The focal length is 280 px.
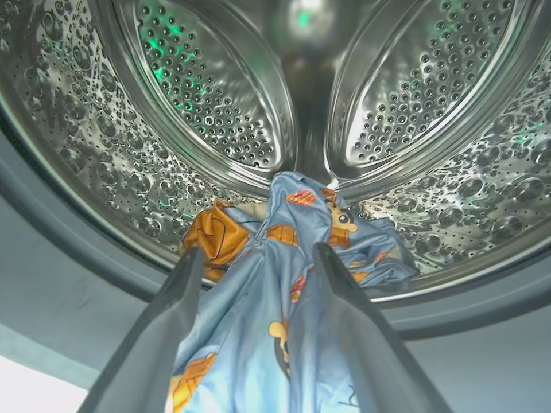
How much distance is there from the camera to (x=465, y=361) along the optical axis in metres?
0.153

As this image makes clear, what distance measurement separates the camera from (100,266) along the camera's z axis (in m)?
0.168

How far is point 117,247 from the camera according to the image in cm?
17.8

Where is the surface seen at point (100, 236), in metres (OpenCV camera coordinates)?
(-0.112, 0.019, 0.171)

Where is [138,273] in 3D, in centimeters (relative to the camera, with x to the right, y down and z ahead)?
(-9.2, 4.5, 18.3)

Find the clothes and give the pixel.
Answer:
(280, 297)

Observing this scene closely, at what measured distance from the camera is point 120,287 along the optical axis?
17.3cm

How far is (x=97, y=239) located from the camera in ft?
0.558

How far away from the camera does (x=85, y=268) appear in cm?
15.9

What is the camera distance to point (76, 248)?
0.159m

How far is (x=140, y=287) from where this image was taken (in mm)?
181
